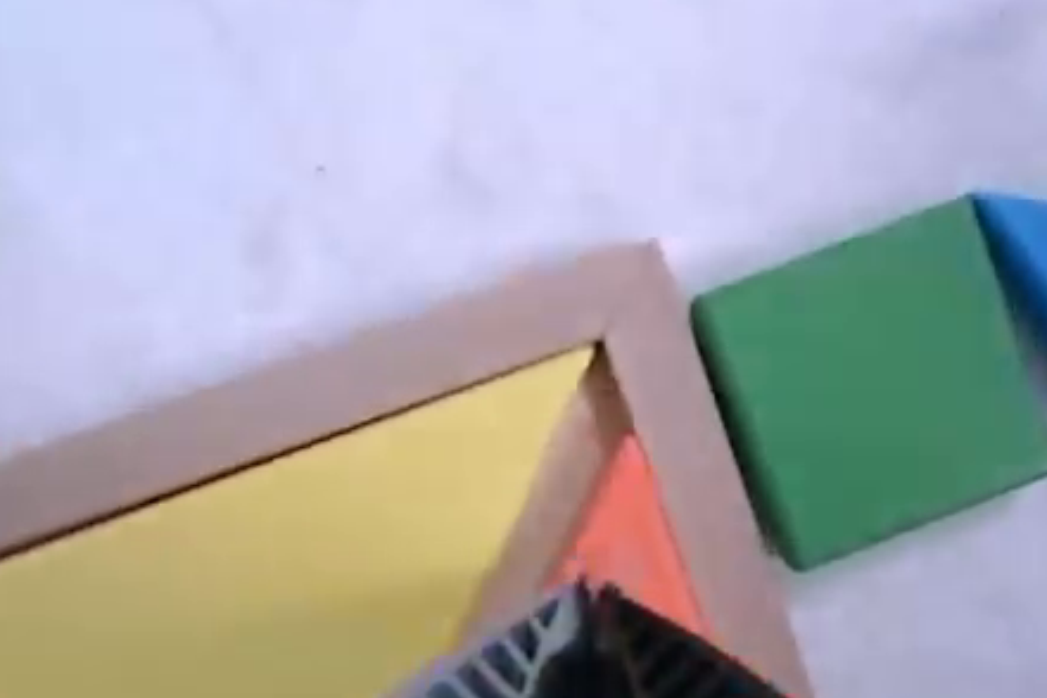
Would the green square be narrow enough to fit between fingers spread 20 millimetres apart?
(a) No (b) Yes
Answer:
(a)
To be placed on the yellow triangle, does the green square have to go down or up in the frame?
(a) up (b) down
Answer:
(b)
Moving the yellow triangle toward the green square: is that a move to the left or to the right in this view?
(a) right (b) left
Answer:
(a)
